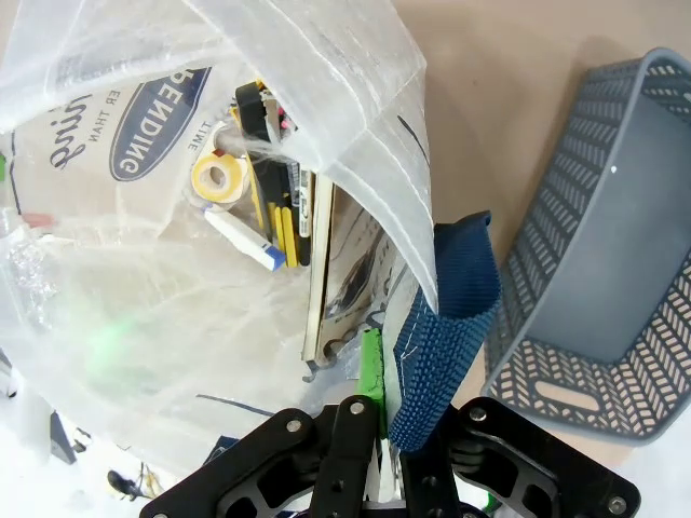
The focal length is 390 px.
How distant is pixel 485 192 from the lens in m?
0.345

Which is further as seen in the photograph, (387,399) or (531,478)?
(387,399)

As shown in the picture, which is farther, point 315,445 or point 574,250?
point 574,250

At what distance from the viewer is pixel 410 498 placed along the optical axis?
0.244 ft

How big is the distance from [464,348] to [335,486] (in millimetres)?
44

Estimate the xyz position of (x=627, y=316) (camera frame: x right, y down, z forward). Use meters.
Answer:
(0.312, 0.050, 0.344)

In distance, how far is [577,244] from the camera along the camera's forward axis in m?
0.338

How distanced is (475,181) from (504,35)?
14.2 cm

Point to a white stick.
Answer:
[246,241]

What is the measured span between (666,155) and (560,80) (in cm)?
13.5

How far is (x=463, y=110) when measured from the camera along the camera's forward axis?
0.323 m

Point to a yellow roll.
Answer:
(211, 178)

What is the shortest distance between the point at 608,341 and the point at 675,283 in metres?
0.102

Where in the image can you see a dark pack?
(260,108)

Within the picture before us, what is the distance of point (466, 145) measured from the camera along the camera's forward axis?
0.334 metres

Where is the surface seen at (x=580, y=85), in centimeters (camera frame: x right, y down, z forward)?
(21.9, -16.7, 28.3)

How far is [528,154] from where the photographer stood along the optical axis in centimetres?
32.2

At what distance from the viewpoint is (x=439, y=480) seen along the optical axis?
78 mm

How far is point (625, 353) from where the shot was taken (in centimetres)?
35.5

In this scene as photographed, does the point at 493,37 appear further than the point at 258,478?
Yes
